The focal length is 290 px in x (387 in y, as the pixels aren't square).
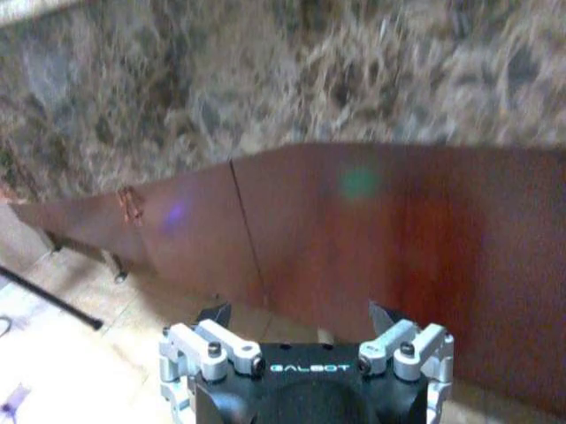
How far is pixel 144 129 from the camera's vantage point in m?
0.40

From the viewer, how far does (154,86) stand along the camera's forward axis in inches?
14.36

